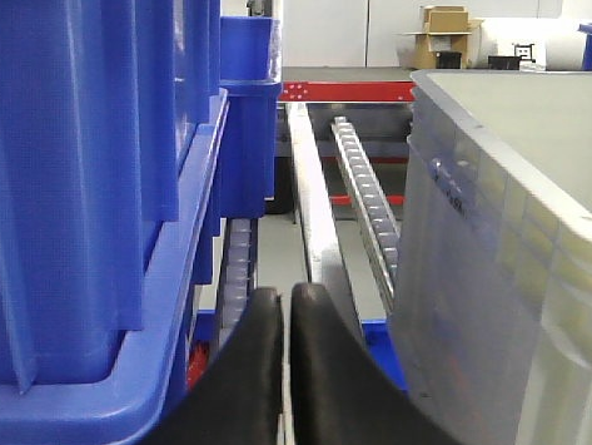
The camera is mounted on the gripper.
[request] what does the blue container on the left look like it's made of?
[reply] it looks like it's made of plastic.
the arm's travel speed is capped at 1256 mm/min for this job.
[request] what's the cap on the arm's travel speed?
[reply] 1256 mm/min
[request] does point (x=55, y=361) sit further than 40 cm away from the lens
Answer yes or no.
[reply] no
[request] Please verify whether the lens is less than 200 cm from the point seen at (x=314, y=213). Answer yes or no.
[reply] yes
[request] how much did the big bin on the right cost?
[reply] can't tell, since a photo doesn't show what it cost.
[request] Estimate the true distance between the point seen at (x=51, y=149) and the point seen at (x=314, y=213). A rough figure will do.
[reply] 57 cm
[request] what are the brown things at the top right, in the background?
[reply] cardboard boxes
